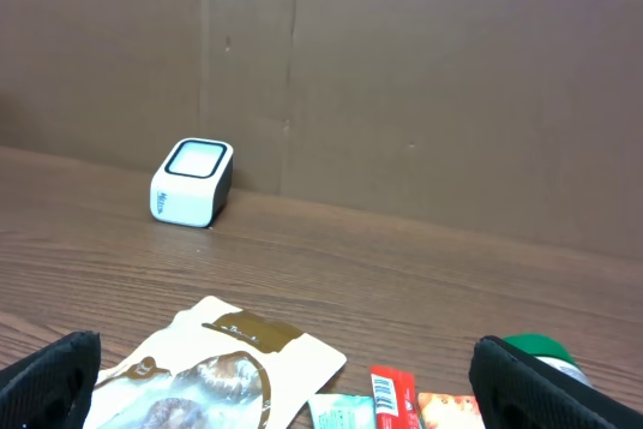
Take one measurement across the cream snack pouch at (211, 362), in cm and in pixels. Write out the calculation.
True span ≈ 17.8 cm
Edges: (121, 362), (344, 362)
Apparent span = 344 - 121 = 223 px
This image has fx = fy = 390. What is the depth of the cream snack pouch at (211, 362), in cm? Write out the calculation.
Depth = focal length * true span / apparent span = 390 * 17.8 / 223 = 31.1 cm
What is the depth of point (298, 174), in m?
0.631
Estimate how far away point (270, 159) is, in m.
0.634
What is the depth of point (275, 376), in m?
0.284
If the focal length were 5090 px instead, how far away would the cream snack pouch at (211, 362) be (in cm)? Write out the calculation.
Depth = focal length * true span / apparent span = 5090 * 17.8 / 223 = 406.3 cm
